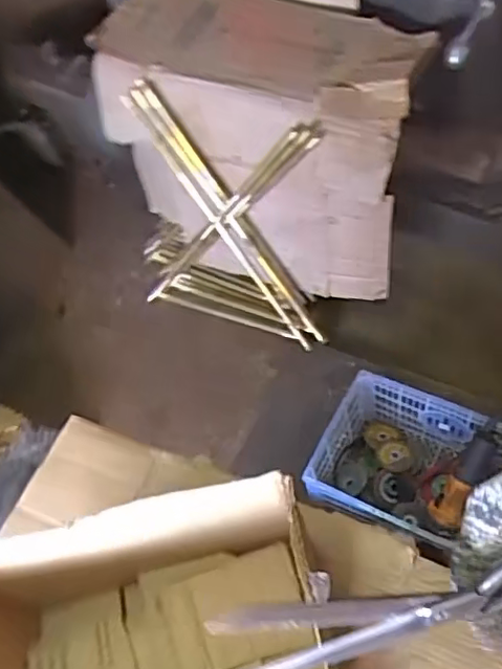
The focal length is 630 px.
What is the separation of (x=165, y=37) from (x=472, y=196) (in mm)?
722

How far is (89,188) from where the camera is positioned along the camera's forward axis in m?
1.729

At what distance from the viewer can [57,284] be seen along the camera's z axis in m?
1.622

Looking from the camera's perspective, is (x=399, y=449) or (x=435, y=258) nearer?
(x=399, y=449)

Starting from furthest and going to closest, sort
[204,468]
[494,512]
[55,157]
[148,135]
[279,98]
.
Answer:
[55,157] → [148,135] → [279,98] → [204,468] → [494,512]

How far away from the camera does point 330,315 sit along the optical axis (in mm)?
1535

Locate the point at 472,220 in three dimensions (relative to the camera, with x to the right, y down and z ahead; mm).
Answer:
(525, -264, 1490)

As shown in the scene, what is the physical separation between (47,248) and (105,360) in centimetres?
34.4

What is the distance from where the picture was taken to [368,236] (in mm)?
1296

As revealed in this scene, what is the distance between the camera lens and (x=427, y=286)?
1564 mm

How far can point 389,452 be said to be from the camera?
1304mm

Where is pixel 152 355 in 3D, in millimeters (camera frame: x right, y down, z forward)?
(-215, 56, 1478)

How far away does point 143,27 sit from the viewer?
1.312 meters

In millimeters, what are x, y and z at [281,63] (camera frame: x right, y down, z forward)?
(63, -457, 1194)

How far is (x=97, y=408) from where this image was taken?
141.7 centimetres

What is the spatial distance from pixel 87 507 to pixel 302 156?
0.820 metres

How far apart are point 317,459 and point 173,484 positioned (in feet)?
2.026

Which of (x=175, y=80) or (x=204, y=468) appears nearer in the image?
(x=204, y=468)

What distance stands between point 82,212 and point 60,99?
0.245 metres

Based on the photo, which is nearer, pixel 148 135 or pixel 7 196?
pixel 148 135

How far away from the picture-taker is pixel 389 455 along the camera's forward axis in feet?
4.264

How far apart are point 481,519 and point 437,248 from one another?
1.260 meters

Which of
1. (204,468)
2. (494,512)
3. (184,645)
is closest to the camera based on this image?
(494,512)
